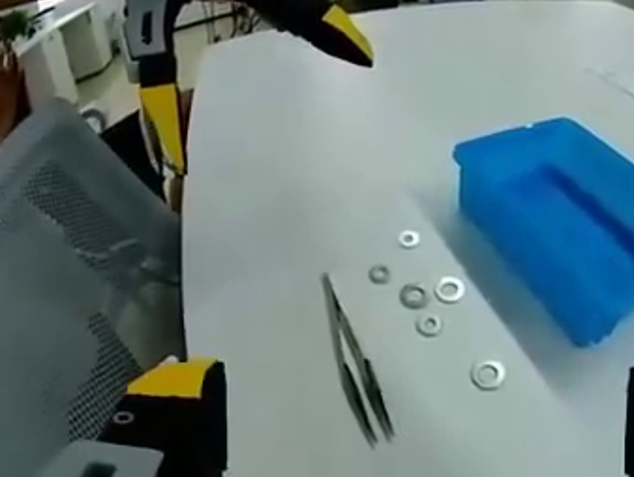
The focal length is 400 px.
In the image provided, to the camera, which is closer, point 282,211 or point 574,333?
point 574,333

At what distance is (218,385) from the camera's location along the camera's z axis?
11.3 cm

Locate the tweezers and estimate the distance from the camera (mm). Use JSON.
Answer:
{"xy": [355, 361], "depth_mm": 228}

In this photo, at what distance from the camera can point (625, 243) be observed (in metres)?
0.234

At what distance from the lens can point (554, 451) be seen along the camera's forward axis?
0.160 meters

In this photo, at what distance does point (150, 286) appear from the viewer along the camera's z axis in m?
0.321

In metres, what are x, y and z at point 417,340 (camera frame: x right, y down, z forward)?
(0.058, 0.063, 0.229)

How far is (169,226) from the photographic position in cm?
34.7

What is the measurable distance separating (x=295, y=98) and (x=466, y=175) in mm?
292

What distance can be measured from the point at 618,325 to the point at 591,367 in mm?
39

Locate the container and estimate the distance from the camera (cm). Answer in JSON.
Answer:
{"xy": [550, 263], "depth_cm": 20.0}

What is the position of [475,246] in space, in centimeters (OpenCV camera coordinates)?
(11.3, 0.7, 27.0)

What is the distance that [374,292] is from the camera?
26.1 centimetres

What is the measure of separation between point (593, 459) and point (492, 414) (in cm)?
6.4

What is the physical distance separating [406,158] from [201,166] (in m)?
0.214

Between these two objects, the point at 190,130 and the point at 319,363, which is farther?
the point at 190,130

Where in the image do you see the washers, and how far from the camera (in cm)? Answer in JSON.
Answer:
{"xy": [419, 295], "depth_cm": 25.2}

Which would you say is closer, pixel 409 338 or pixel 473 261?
pixel 409 338

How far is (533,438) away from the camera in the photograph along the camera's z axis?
17.0cm

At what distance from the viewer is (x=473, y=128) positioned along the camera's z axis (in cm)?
37.9
